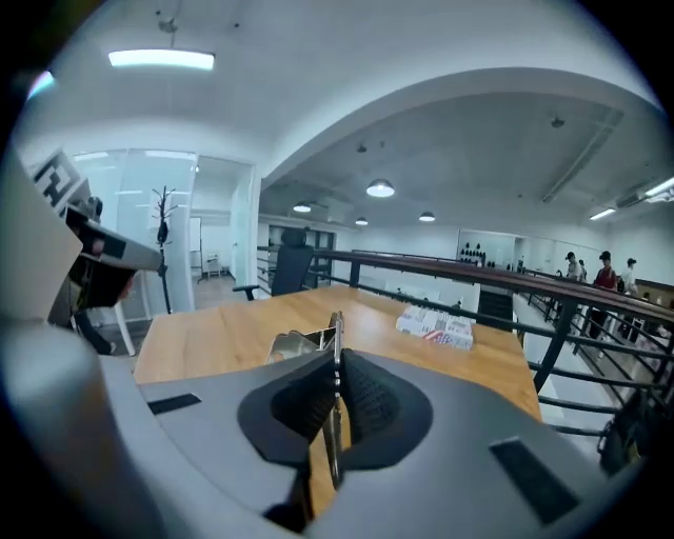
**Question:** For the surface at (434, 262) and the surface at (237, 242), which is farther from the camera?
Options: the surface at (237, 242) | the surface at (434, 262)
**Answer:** the surface at (237, 242)

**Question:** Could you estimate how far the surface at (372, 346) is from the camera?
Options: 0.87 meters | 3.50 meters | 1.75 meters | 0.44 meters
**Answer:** 0.44 meters

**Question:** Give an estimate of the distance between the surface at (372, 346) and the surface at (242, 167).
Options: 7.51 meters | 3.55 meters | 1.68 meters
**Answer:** 3.55 meters

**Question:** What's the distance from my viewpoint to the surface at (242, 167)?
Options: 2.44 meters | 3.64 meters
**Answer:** 2.44 meters

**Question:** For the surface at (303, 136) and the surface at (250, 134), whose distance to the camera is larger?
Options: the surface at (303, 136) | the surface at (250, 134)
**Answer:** the surface at (250, 134)

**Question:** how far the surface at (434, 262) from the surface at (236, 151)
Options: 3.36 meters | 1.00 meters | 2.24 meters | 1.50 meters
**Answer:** 3.36 meters

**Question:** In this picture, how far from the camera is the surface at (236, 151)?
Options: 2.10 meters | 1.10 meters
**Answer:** 2.10 meters

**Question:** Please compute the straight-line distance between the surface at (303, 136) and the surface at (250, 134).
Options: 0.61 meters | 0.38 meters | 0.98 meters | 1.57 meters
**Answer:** 1.57 meters

